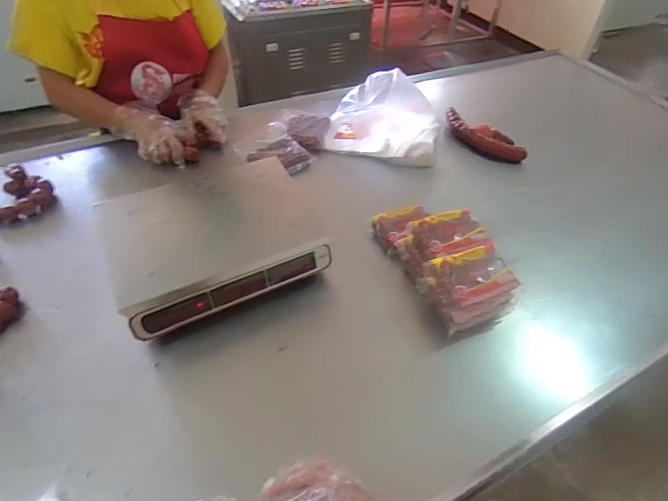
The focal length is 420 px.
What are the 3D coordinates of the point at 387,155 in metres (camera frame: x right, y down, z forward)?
(0.135, -0.238, 1.033)

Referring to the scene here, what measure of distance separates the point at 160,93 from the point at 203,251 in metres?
0.55

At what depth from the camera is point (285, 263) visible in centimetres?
74.5

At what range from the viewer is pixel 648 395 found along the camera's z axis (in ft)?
4.47

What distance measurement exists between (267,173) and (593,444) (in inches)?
53.14

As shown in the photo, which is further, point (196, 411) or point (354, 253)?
point (354, 253)

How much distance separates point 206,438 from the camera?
62.3cm

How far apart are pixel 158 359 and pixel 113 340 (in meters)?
0.09

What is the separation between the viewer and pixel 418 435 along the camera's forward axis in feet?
2.36

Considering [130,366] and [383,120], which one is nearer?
[130,366]

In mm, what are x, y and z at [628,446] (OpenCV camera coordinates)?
(967, 643, 1304)

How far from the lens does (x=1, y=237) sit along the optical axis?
861mm

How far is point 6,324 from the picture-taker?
2.397ft

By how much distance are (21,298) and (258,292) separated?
0.41m

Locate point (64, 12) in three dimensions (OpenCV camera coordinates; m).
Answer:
(-0.601, -0.534, 0.981)

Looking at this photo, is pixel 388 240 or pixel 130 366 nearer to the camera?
pixel 130 366

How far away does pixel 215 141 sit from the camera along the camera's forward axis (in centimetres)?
105.9

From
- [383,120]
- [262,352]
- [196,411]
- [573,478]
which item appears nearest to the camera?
[196,411]

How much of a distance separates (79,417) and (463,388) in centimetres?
61.1

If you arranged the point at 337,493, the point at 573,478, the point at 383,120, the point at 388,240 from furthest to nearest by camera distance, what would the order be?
the point at 573,478, the point at 383,120, the point at 388,240, the point at 337,493

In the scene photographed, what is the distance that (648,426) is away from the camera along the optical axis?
4.340ft

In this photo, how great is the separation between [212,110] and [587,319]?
970mm

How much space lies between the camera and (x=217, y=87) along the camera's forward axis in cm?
117.9
